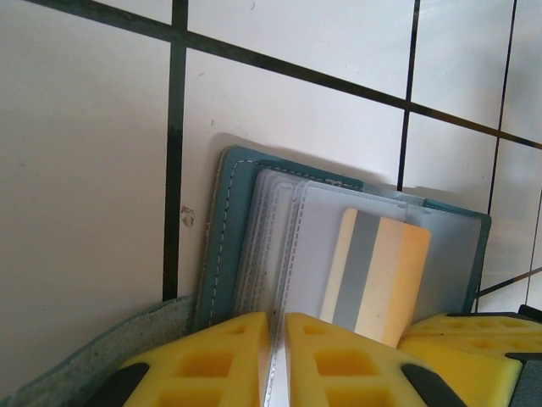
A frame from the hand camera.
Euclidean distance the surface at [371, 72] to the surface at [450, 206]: 0.081 m
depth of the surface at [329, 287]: 0.107 m
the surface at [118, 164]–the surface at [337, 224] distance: 0.065 m
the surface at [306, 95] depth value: 0.106 m
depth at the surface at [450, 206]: 0.163 m
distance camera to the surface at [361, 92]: 0.121 m
